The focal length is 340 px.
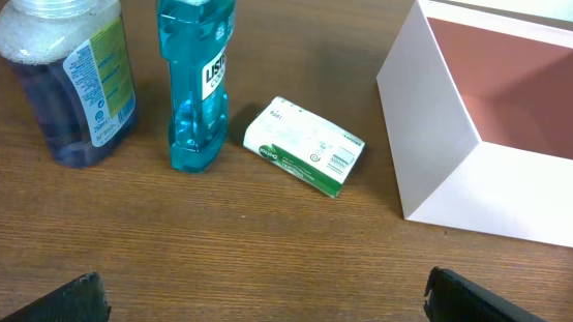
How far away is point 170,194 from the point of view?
242 mm

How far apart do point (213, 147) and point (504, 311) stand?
215mm

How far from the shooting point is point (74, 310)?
7.7 cm

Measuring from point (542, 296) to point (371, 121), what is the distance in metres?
0.197

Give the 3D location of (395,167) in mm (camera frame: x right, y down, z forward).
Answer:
(97, 6, 305)

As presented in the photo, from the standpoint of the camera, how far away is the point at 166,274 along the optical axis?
0.205m

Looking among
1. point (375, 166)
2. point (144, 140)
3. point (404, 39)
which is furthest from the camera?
point (404, 39)

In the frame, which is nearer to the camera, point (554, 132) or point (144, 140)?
point (144, 140)

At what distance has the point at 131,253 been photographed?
20.9 centimetres

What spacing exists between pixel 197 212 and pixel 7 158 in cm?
14.3

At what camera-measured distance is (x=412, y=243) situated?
0.849 feet

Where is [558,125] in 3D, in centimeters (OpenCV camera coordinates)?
(28.7, -3.7, 36.6)

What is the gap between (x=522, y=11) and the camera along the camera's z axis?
0.631 meters

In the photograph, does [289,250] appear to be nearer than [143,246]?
No

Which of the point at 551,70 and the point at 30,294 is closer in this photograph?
the point at 30,294

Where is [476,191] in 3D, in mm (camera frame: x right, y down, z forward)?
(130, 21, 234)

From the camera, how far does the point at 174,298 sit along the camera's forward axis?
19.7cm

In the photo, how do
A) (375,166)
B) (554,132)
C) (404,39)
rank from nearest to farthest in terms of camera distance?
(375,166) → (404,39) → (554,132)

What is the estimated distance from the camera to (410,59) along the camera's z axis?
316 millimetres

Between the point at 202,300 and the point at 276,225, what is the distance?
7.3 cm

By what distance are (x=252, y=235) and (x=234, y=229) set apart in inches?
0.55

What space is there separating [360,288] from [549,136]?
0.299 meters

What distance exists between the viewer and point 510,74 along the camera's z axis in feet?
1.241
